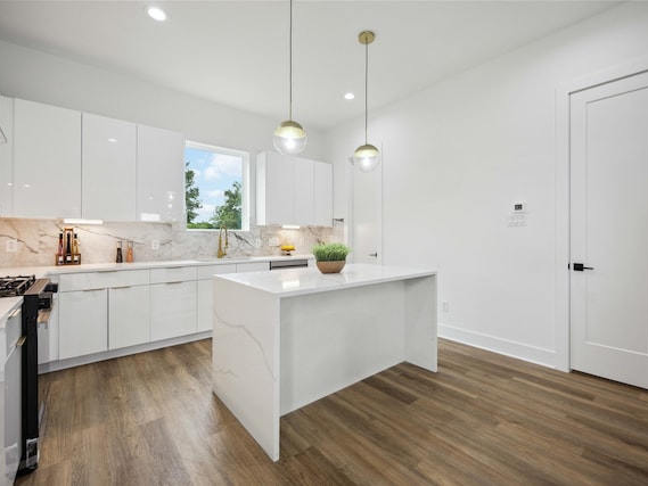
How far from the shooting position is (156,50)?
3.04 metres

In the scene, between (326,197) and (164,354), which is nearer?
(164,354)

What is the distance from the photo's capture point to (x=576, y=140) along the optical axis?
8.38 ft

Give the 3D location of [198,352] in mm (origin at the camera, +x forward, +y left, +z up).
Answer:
(3234, 1279, -1125)

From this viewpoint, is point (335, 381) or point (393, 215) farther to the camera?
point (393, 215)

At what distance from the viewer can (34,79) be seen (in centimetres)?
309

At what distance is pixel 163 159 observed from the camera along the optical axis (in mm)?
3477

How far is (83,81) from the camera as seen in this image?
3313mm

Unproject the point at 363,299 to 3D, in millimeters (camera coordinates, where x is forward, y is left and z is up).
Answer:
(2537, -337, -470)

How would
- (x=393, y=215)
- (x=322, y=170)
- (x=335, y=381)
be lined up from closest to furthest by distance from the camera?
(x=335, y=381)
(x=393, y=215)
(x=322, y=170)

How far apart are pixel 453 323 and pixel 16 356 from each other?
355cm

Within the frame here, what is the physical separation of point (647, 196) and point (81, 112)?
5.00 metres

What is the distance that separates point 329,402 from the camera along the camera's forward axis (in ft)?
7.30

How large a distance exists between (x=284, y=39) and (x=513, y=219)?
2758mm

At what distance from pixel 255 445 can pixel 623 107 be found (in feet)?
11.7

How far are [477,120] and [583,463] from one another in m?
3.00

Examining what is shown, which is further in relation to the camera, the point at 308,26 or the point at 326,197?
the point at 326,197

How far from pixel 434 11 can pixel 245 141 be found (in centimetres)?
290

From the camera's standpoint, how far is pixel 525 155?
286cm

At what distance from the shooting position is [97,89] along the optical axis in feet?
11.1

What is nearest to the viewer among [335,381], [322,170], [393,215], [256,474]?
[256,474]

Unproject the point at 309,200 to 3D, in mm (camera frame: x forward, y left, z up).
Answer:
(4845, 217, 661)

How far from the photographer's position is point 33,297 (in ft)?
5.22
